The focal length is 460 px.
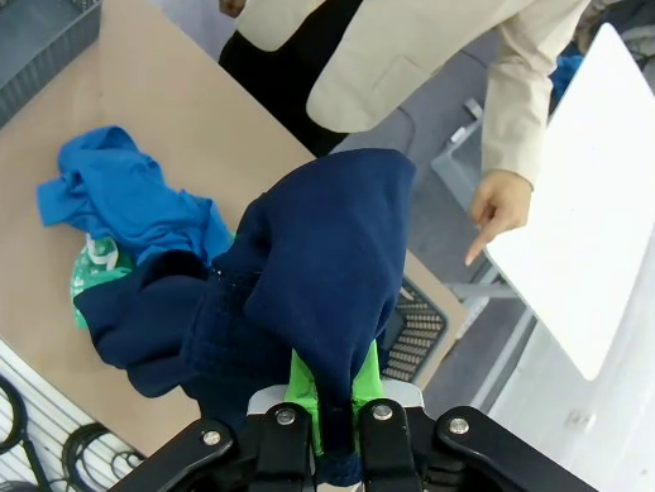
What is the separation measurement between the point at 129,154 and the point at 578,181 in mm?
1129

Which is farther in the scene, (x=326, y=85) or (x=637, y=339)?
(x=637, y=339)

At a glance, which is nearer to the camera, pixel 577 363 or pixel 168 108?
pixel 168 108

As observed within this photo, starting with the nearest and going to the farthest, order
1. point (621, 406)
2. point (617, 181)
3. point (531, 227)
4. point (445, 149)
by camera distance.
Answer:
1. point (531, 227)
2. point (617, 181)
3. point (621, 406)
4. point (445, 149)

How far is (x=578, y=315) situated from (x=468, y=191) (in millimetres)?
1000

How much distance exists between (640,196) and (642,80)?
53.6 centimetres

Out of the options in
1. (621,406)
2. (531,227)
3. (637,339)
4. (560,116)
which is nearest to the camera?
(531,227)

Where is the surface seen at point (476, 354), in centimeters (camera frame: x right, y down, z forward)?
(69.8, 51.2, 205.8)

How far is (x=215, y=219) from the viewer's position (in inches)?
26.81

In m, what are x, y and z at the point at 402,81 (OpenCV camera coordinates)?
(0.129, -0.289, 0.769)

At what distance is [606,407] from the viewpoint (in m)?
1.482

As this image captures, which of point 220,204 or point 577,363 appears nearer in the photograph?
point 220,204

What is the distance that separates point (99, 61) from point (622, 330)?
205.4 centimetres

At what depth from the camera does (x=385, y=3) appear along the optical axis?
23.87 inches

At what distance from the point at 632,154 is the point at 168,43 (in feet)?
4.756

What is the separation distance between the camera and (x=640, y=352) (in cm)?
152.5

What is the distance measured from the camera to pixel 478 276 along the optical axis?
2101mm

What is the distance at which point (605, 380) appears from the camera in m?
1.584

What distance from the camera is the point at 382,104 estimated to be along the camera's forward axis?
850 millimetres

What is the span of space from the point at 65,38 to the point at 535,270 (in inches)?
43.27

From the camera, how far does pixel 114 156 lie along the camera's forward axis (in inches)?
25.86

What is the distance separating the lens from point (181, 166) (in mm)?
743

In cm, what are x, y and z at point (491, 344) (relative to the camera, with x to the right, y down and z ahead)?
(78.9, 47.5, 209.9)
